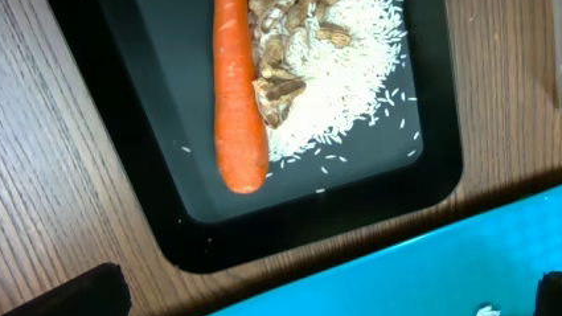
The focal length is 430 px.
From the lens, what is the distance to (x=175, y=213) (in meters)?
0.283

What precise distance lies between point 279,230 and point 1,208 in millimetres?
170

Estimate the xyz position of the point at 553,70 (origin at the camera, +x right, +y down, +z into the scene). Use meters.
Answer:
(0.192, -0.061, 0.279)

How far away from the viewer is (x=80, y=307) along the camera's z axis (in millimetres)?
84

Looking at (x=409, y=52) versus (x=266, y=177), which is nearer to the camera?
(x=409, y=52)

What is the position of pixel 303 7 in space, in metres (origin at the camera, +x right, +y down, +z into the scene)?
(0.013, -0.083, 0.232)

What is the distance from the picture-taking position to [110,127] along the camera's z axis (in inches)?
9.23

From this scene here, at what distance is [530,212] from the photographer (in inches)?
12.65

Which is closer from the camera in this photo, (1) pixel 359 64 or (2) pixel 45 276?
(1) pixel 359 64

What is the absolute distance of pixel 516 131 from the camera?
0.294m

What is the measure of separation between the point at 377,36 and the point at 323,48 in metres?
0.039

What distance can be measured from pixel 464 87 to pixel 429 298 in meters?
0.175

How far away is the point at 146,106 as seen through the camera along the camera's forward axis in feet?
0.869

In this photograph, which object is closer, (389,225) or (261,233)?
(261,233)

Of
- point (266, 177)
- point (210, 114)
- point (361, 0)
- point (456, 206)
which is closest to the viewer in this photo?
point (361, 0)

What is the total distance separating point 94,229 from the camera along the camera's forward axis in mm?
296

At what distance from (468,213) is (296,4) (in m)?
0.205

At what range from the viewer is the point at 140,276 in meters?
0.314

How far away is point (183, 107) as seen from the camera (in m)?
0.267

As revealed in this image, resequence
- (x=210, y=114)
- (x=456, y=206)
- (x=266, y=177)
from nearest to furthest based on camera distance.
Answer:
1. (x=210, y=114)
2. (x=266, y=177)
3. (x=456, y=206)

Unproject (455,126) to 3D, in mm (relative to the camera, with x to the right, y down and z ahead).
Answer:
(108, -20, 254)

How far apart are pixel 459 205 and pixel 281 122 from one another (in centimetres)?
16.0

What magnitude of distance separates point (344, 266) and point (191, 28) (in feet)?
0.623
